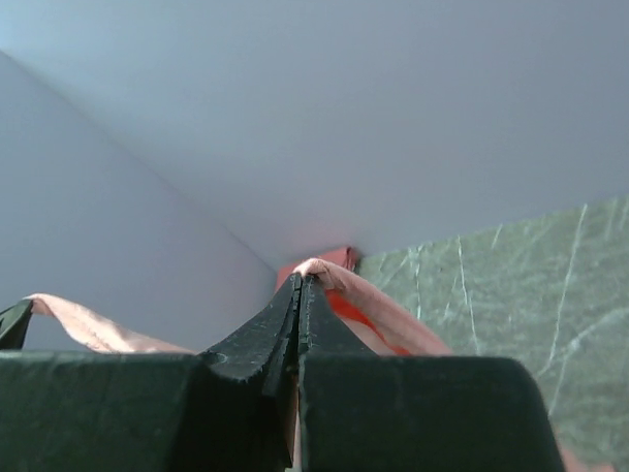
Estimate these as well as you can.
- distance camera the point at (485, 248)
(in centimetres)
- around 80 cm
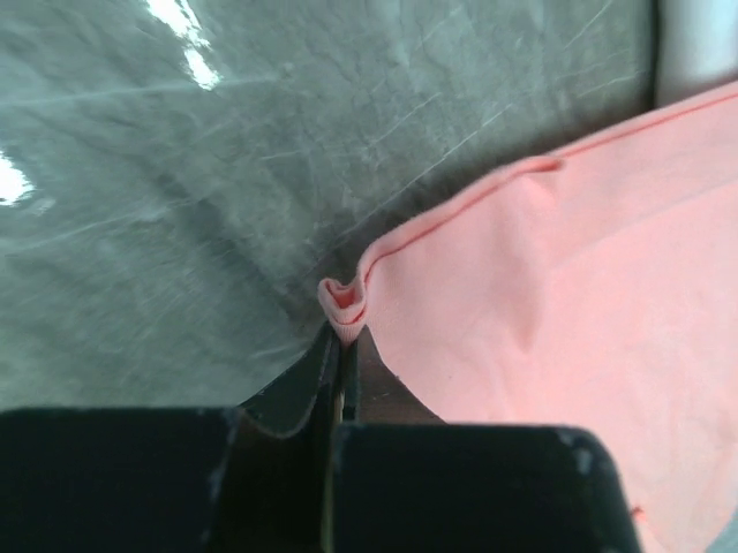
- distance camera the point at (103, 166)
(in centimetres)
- around 13 cm
